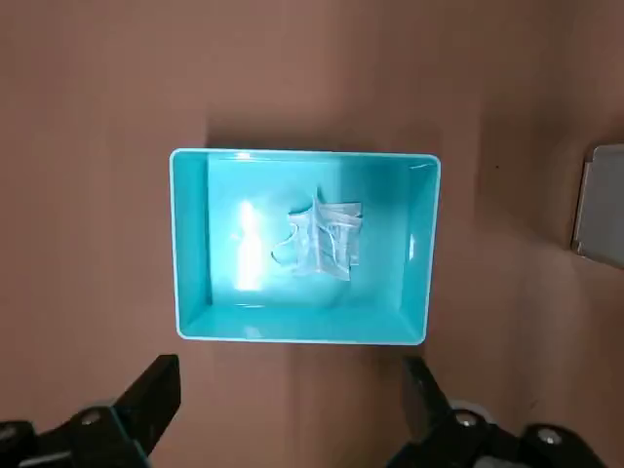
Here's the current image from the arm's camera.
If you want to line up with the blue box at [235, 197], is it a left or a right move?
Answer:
left
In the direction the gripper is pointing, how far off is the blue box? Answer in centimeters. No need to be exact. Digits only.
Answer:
41
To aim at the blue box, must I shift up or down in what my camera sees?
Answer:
up
